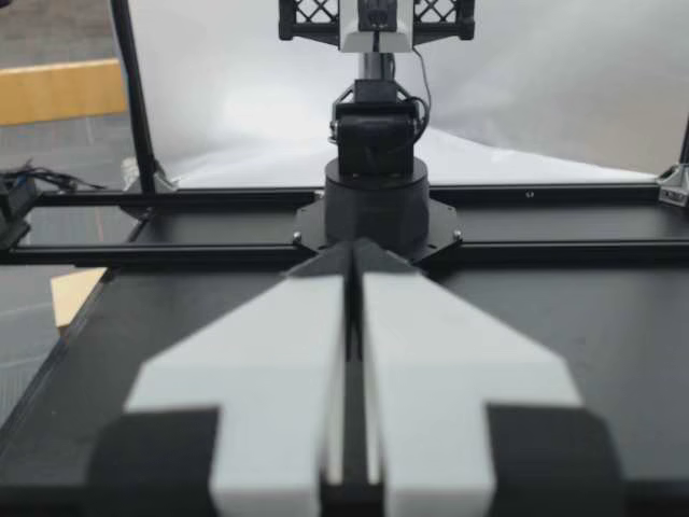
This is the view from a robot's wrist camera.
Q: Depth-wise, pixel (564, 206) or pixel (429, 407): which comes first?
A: pixel (429, 407)
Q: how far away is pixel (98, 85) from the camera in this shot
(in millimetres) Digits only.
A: 2244
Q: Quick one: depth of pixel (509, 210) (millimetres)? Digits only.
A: 802
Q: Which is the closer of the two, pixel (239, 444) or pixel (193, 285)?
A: pixel (239, 444)
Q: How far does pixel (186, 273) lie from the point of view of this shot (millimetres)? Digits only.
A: 688
